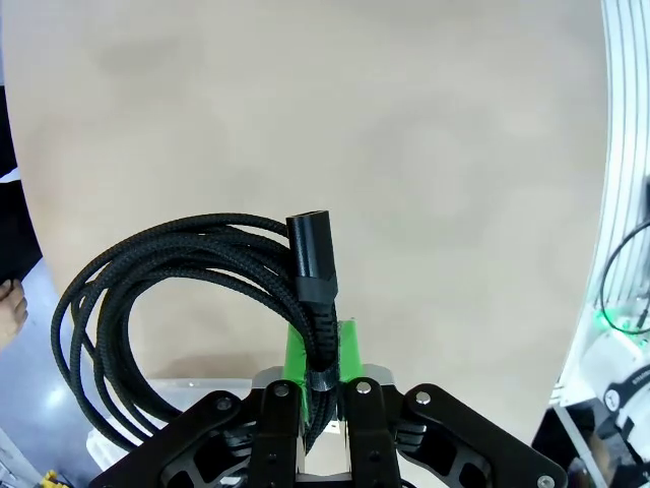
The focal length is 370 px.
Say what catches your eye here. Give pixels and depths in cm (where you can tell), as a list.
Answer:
- braided coil [174,275]
- black plug [311,260]: 12.2 cm

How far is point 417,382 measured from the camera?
38.4 cm

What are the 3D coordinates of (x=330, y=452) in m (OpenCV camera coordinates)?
(0.007, 0.268, 0.439)

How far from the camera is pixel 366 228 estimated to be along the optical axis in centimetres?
31.1

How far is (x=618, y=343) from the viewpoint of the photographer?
0.488 m

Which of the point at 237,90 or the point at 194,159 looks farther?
the point at 194,159

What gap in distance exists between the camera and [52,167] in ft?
0.945

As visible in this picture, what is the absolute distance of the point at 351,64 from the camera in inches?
10.07

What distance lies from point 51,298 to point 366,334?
169.1 centimetres

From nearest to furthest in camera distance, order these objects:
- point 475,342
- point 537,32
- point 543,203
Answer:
point 537,32
point 543,203
point 475,342

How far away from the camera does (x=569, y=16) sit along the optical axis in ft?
0.732

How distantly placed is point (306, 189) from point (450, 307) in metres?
0.179

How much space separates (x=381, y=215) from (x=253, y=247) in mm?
192

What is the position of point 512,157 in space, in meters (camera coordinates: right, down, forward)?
(0.160, -0.080, 0.280)

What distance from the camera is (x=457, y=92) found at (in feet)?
0.856

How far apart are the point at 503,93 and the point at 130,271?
0.954ft

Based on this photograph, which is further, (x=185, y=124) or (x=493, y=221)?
(x=493, y=221)

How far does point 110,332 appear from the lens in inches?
5.37
